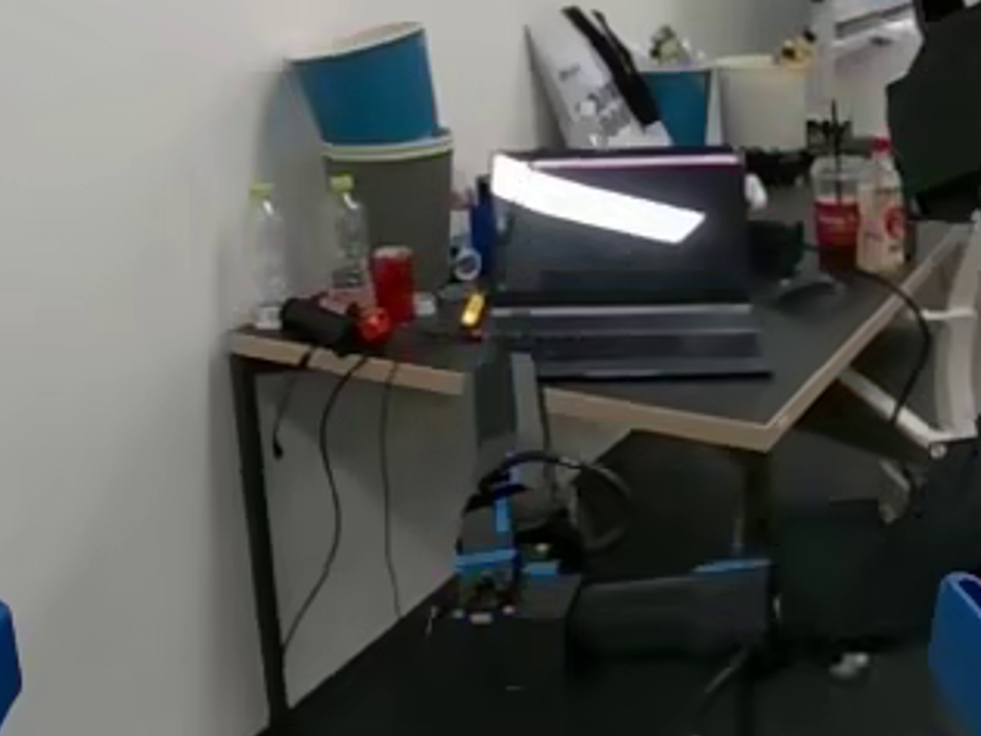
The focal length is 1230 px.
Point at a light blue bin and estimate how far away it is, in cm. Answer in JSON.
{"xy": [374, 88], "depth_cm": 172.0}
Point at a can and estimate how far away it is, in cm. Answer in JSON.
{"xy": [389, 274], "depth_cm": 163.5}
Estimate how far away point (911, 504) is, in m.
0.380
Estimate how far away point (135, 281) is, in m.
1.580
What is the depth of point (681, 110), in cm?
255.2
